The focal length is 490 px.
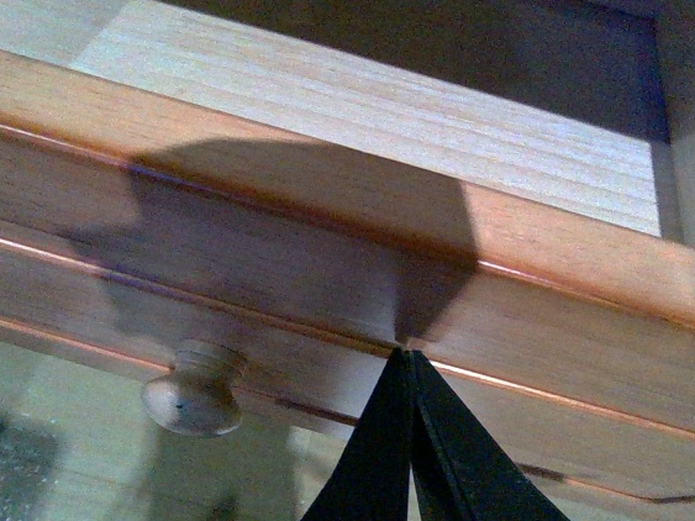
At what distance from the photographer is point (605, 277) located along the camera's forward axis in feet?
0.22

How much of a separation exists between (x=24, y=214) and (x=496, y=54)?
233 mm

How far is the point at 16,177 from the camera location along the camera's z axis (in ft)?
0.26

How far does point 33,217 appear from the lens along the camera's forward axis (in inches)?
3.42

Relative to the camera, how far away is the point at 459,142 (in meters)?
0.21

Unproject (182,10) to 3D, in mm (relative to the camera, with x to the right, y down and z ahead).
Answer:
(-78, -118, 232)

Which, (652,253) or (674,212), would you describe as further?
(674,212)

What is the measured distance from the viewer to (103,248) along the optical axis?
90mm

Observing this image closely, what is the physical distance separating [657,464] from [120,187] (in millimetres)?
134

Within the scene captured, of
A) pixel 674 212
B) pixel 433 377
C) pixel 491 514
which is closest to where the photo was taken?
pixel 491 514

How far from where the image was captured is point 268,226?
72 mm

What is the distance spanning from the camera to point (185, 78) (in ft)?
0.68

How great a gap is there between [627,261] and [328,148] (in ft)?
0.15

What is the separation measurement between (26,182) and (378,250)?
0.187ft

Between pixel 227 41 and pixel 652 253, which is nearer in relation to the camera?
pixel 652 253

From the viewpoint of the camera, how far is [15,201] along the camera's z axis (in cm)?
8.4

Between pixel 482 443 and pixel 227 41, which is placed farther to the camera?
pixel 227 41

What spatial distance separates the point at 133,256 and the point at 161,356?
0.06 meters

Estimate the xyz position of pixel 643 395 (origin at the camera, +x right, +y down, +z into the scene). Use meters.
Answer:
(0.054, 0.025, 0.087)

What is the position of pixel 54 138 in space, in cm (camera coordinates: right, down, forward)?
(-4.1, -1.7, 7.0)

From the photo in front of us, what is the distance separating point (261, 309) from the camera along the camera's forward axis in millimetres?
98

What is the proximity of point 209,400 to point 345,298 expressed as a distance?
0.156 ft

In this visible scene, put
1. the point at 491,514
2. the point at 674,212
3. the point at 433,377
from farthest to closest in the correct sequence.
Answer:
1. the point at 674,212
2. the point at 433,377
3. the point at 491,514
